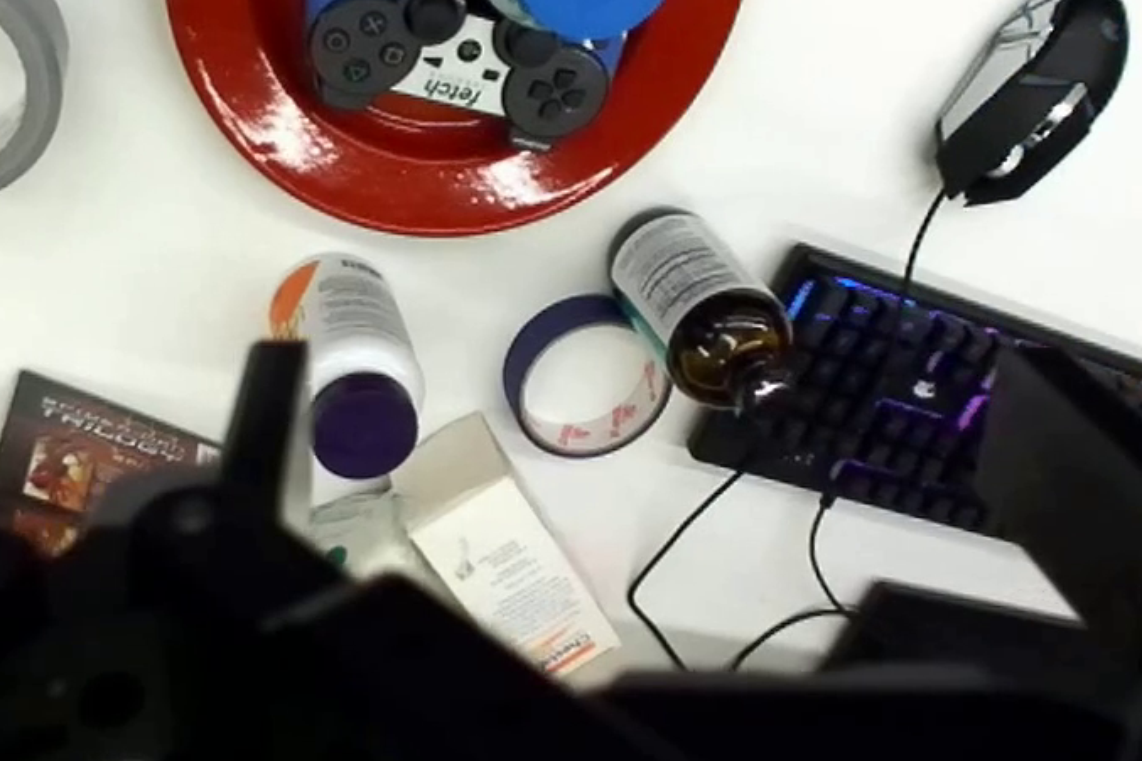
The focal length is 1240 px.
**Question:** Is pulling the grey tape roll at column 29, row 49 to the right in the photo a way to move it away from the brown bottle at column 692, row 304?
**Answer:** No.

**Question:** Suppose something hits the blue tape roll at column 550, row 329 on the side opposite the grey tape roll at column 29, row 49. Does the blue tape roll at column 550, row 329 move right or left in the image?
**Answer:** Left.

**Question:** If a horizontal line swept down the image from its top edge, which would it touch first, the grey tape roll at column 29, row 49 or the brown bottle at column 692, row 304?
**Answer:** The grey tape roll.

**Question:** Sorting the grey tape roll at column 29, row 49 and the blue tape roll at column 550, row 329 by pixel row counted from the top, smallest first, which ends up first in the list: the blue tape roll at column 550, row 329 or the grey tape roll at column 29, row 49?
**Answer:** The grey tape roll.

